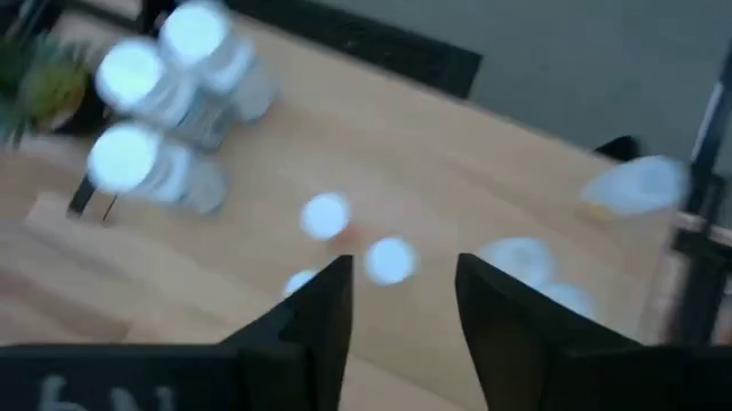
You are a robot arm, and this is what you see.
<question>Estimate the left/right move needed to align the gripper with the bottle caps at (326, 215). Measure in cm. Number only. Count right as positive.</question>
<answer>-4.4</answer>
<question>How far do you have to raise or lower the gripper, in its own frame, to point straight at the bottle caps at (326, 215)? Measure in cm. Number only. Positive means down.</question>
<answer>4.5</answer>
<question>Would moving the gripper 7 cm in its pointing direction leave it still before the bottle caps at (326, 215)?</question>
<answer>Yes</answer>
